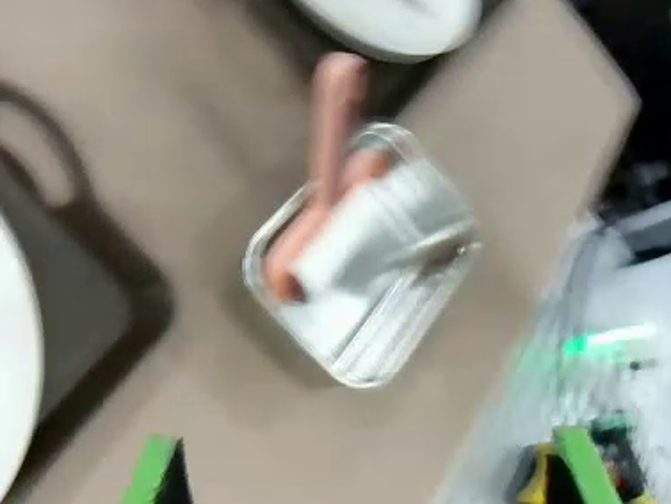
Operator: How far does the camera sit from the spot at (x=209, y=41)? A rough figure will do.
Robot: About 49 centimeters.
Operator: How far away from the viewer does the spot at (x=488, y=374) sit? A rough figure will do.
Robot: About 55 centimeters.
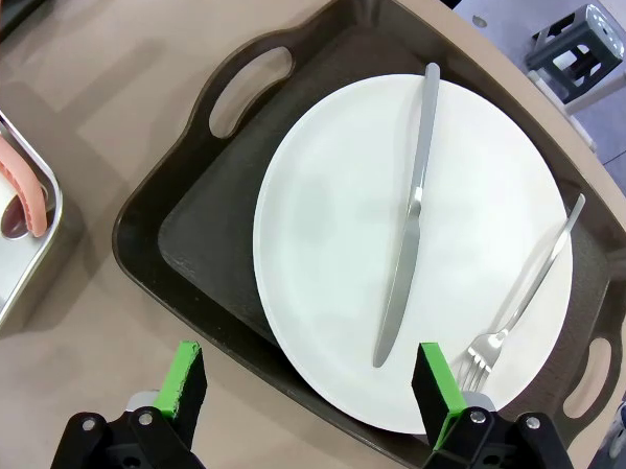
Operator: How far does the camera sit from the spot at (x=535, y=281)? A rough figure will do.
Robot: About 26 centimeters.
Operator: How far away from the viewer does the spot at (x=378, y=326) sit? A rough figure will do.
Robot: About 24 centimeters.
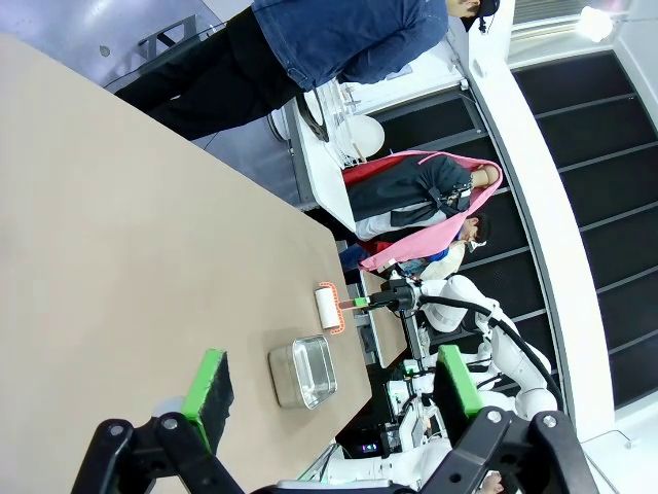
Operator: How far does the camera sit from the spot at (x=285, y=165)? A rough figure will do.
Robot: About 344 centimeters.
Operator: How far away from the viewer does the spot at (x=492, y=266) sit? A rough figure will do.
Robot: About 467 centimeters.
